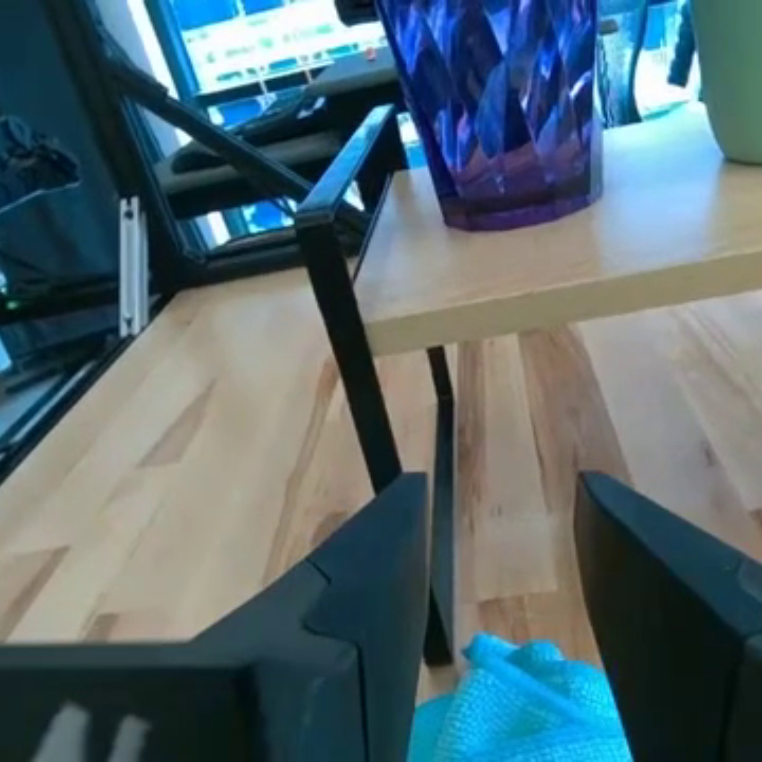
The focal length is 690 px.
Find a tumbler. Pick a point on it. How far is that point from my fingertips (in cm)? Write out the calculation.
Where the fingertips would meet: pixel (511, 499), depth ≈ 10.9 cm
Tumbler: pixel (492, 106), depth ≈ 22.4 cm
Ahead = object depth - fingertip depth = 22.4 - 10.9 = 11.5 cm
Right of the fingertips ≈ 0.5 cm
Down from the fingertips ≈ -10.9 cm
Distance = sqrt(ahead^2 + right^2 + down^2) = sqrt(11.5^2 + 0.5^2 + (-10.9)^2) = 15.9 cm
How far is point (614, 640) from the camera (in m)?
0.087
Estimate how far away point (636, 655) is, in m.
0.081
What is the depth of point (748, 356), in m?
0.411
